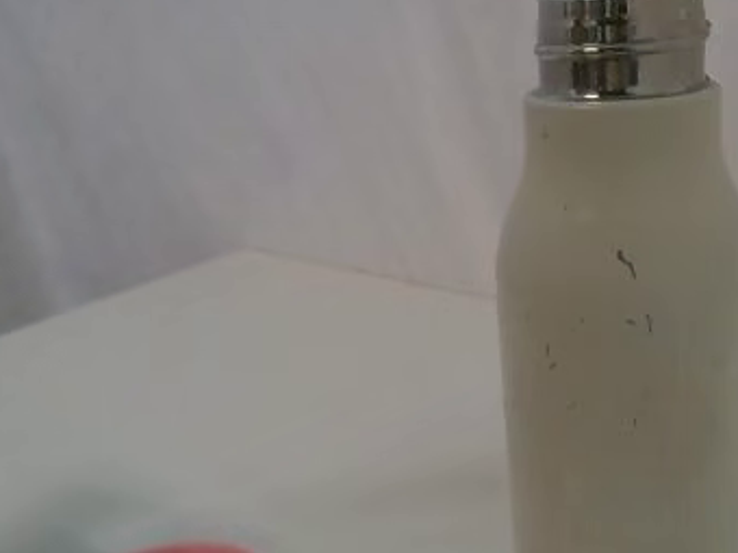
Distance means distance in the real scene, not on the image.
The point at 443,413 lies at a distance from the point at 506,74 of about 9.1 inches.
Between the point at 220,181 and the point at 77,296, the greater distance from the camera belongs to the point at 77,296.
Looking at the point at 226,523 and the point at 443,413, the one further back is the point at 443,413.
Along the camera's viewing axis, the point at 326,289 is 29.9 inches out.
The camera sees the point at 506,74 at a depth of 22.7 inches.
Going straight from the point at 226,523 to the point at 326,289 covers 13.9 inches.
From the lens, the point at 270,436 is about 20.0 inches away.
